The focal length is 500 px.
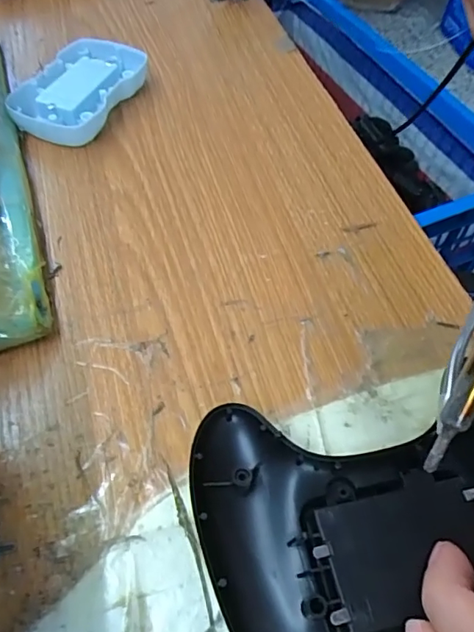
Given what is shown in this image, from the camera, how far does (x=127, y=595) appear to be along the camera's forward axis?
0.157m

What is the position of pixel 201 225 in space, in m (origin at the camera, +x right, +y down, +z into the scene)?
(-0.018, -0.046, 0.250)

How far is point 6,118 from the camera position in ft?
0.907

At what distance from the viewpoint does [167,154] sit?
0.922ft

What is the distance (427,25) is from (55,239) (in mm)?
2325

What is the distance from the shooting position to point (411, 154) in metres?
0.982

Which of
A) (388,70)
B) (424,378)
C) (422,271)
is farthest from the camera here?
(388,70)

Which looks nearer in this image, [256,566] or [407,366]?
[256,566]

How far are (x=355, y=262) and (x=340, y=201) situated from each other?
0.042 m

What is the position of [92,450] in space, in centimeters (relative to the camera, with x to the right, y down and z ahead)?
(-5.4, 5.0, 18.4)

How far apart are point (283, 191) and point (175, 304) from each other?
92 millimetres

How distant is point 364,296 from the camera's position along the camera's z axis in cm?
22.9

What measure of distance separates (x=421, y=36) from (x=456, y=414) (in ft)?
7.541

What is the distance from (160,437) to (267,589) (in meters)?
0.063

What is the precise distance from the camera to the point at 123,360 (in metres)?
0.206

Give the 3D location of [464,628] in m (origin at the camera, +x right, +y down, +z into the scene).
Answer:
(0.052, 0.072, 0.119)

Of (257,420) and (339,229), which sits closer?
(257,420)

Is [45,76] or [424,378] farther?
[45,76]

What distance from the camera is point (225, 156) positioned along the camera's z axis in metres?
0.281

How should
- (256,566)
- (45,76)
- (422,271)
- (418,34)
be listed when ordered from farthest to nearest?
1. (418,34)
2. (45,76)
3. (422,271)
4. (256,566)

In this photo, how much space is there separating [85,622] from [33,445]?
2.48 inches

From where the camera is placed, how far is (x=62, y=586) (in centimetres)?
15.7

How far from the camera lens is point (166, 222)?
0.251m
